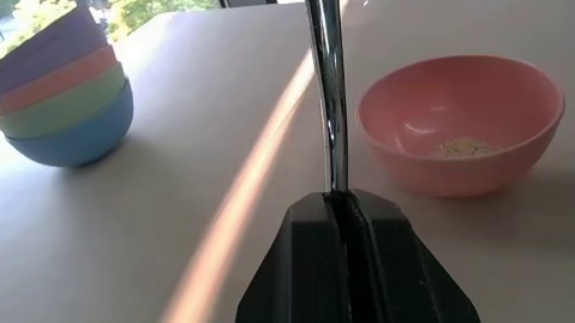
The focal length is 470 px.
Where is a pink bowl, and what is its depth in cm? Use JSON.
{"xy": [461, 127], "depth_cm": 32.9}
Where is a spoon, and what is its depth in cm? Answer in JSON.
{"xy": [323, 41], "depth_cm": 9.3}
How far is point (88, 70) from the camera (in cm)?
41.3
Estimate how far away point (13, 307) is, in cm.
30.9
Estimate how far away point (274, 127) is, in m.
0.406
